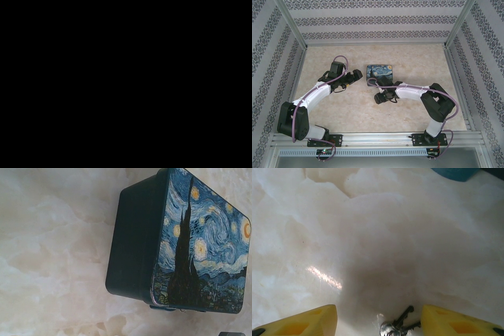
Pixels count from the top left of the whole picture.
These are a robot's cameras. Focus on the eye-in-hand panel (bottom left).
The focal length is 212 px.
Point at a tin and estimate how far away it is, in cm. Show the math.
Position in the image: (197, 243)
Edges: (171, 309), (191, 174)
Span in pixels = sqrt((191 - 171)**2 + (309 - 174)**2) = 136 px
Actual span ~ 12.9 cm
Depth = focal length * actual span / span in pixels = 212 * 12.9 / 136 = 20.1 cm
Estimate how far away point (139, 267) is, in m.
0.189
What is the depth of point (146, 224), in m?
0.192
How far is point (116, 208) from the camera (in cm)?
23.8
